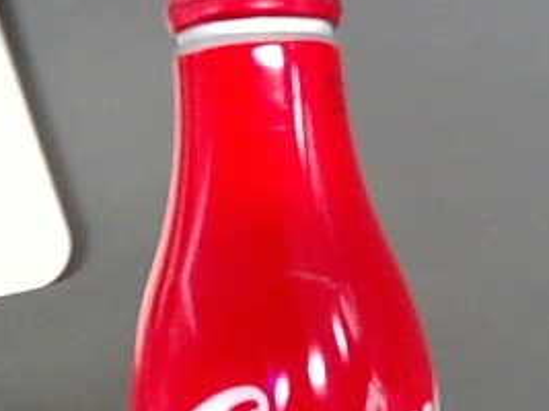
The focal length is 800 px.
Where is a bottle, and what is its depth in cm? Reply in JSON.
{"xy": [284, 395], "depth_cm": 10.7}
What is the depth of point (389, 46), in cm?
49.4
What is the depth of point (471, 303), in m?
0.536
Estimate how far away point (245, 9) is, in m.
0.115
